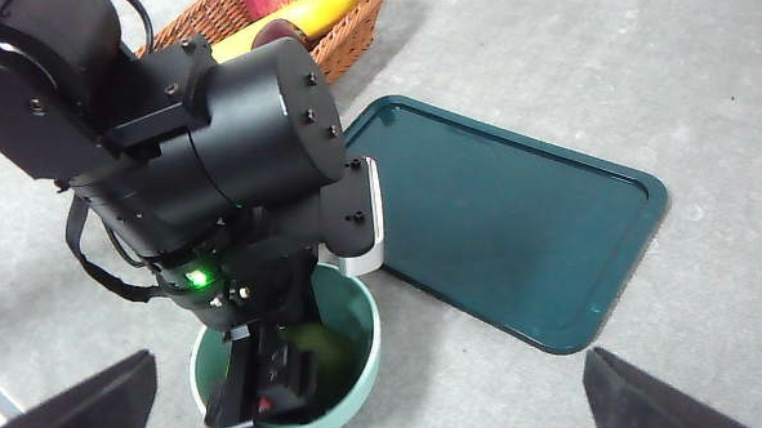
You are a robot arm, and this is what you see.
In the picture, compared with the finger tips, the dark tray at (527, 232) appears higher.
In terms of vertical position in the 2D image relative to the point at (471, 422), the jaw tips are further up.
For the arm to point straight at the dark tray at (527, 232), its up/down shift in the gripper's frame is 8.6 cm down.
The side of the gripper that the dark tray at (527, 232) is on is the right.
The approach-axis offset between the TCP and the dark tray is 29.3 cm.
